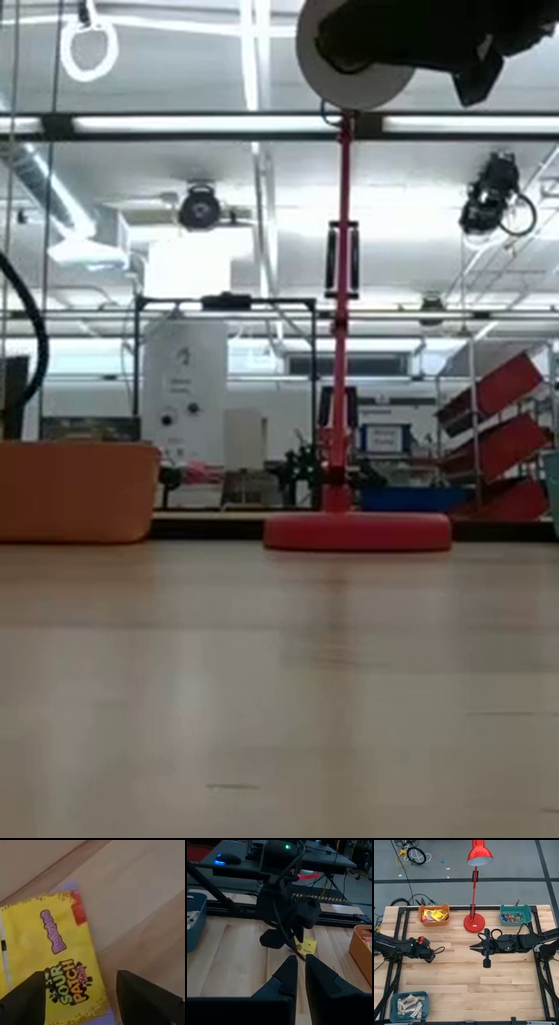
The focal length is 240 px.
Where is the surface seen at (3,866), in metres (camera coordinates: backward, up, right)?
(-0.138, 0.039, -0.053)

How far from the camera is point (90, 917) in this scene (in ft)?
0.429

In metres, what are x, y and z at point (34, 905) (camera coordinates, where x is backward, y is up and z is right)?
(-0.130, 0.015, -0.032)

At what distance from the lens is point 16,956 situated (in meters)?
0.123

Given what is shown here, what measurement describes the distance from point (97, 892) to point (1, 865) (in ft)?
0.194

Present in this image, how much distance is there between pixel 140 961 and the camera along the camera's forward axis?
0.126 metres

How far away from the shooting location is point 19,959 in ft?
0.400

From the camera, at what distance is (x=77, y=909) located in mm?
129

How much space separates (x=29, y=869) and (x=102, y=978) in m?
0.074

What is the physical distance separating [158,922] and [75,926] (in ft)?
0.137

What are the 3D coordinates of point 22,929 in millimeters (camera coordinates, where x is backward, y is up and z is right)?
(-126, 1, -38)

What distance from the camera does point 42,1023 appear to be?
8.9 cm

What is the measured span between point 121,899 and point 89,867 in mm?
25

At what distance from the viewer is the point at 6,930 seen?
4.98 inches

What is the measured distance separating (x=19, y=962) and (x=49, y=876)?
1.99 inches

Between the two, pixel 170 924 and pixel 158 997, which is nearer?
pixel 158 997

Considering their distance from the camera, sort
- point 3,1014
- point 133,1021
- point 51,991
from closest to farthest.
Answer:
point 3,1014
point 133,1021
point 51,991

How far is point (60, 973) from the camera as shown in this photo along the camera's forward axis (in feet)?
0.393

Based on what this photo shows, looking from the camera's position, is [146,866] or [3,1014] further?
[146,866]

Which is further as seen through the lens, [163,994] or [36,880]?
[36,880]

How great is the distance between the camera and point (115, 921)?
13.0 centimetres

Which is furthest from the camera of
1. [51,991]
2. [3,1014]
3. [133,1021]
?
[51,991]
